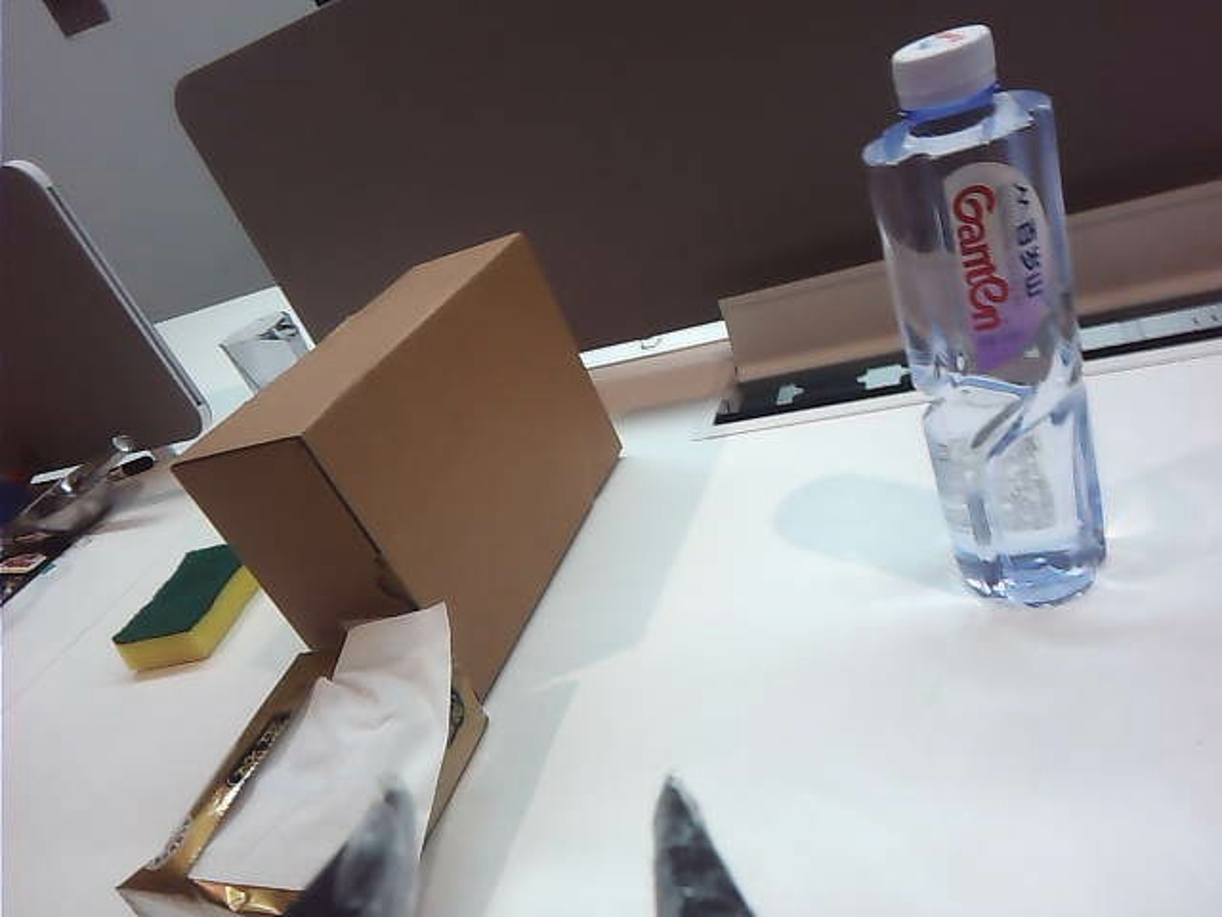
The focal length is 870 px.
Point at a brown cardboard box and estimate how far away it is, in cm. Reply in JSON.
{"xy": [426, 463], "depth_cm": 43.7}
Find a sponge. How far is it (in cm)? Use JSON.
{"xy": [197, 602], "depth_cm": 61.7}
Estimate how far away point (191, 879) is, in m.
0.338
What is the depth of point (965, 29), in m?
0.293
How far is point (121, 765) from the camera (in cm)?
53.2
